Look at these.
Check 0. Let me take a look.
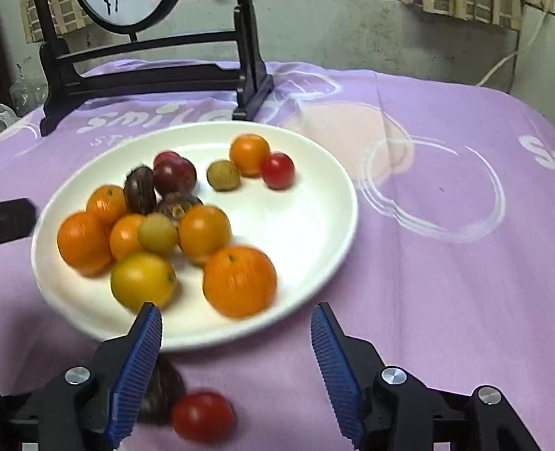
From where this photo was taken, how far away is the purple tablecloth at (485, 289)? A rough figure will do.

21 centimetres

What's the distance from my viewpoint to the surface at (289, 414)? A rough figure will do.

16 centimetres

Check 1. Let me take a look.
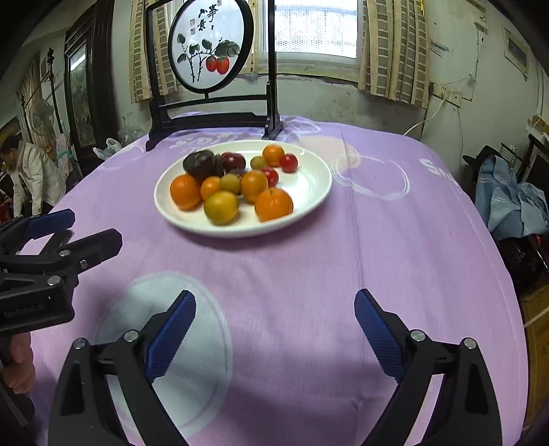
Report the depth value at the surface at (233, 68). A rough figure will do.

33 centimetres

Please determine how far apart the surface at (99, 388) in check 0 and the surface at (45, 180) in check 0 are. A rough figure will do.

36 centimetres

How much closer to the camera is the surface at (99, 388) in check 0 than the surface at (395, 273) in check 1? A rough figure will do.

13 centimetres

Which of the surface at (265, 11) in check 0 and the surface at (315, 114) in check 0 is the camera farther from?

The surface at (265, 11) in check 0

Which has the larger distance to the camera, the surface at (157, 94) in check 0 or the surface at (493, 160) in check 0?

The surface at (157, 94) in check 0

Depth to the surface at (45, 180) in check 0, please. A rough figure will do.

33 centimetres

